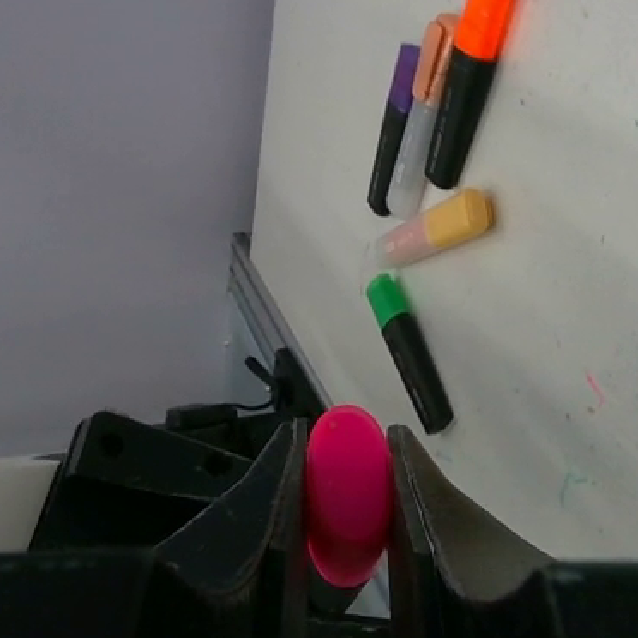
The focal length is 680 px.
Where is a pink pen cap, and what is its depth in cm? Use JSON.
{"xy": [350, 484], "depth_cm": 11.7}
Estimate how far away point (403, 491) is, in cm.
9.9
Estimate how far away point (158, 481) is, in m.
0.205
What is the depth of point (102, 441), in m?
0.207
